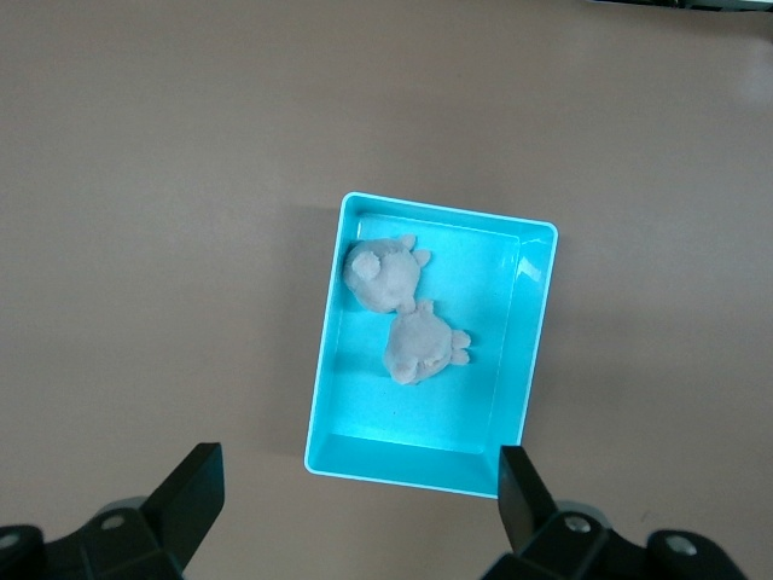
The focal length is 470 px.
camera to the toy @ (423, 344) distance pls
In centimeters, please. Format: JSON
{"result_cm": 55.0}
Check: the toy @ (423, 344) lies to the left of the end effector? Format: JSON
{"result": false}
